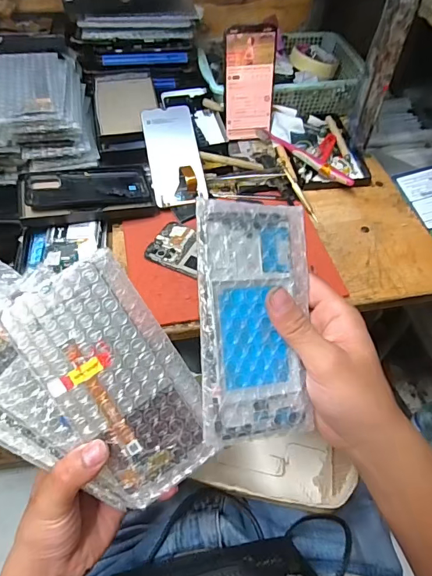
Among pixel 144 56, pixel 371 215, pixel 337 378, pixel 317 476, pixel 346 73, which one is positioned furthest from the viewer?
pixel 346 73

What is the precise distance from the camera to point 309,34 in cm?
76.9

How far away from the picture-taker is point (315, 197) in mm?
616

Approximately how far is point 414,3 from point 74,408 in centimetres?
59.3

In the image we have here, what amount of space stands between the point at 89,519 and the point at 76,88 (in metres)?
0.560

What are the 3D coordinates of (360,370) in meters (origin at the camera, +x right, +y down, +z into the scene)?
(0.097, 0.055, 0.284)

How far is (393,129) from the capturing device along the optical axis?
830 mm

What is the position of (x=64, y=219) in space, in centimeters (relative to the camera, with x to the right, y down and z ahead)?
(-19.7, -8.9, 54.6)

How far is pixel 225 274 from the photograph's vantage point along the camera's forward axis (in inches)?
11.61

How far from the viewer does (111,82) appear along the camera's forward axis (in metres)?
0.685

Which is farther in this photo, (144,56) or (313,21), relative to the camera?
(313,21)

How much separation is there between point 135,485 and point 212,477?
0.177 m

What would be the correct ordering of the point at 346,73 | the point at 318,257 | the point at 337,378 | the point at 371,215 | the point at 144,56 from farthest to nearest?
1. the point at 346,73
2. the point at 144,56
3. the point at 371,215
4. the point at 318,257
5. the point at 337,378

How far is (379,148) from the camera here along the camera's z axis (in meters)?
0.827

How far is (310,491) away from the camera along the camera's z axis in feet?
1.434

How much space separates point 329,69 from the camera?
738 mm

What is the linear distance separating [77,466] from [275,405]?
0.141 meters

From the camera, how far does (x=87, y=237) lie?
0.534 meters

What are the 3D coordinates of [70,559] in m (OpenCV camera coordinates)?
(-0.108, 0.201, 0.302)

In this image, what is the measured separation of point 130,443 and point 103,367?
0.058m

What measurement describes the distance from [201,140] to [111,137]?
137 millimetres

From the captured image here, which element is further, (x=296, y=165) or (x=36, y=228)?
(x=296, y=165)

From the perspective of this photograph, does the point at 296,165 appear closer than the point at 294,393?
No
